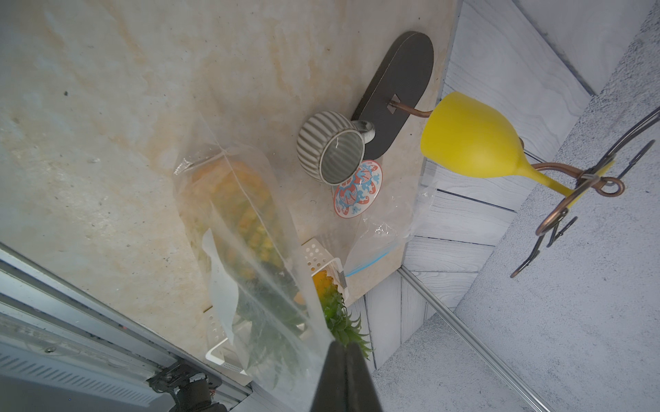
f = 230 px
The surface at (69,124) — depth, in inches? Roughly 8.8 inches from the viewpoint.
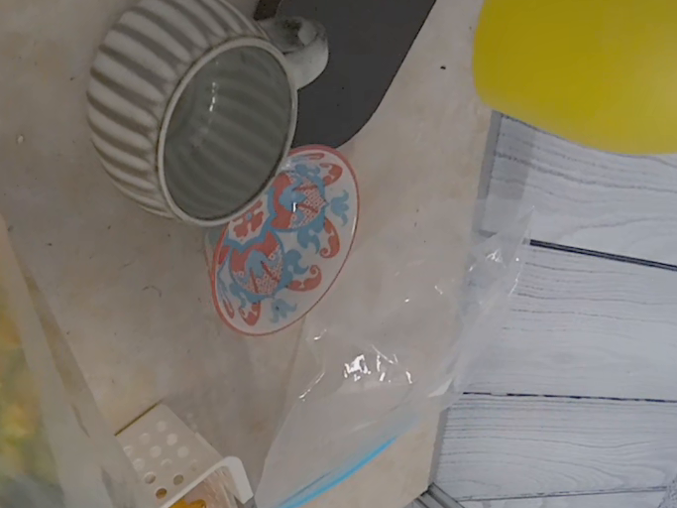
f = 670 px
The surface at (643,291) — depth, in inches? Roughly 25.5 inches from the viewpoint.
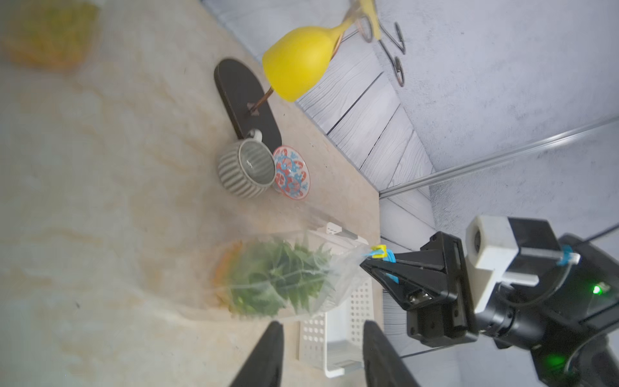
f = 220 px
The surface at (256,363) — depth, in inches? Roughly 2.7 inches from the viewpoint.
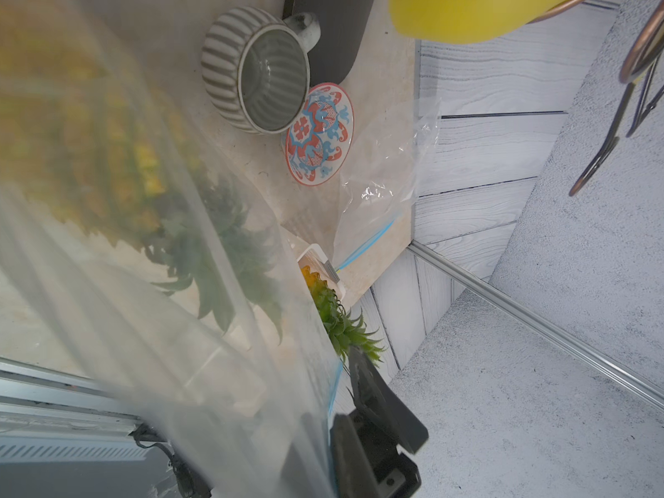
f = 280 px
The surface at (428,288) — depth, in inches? Roughly 35.5 inches from the viewpoint.
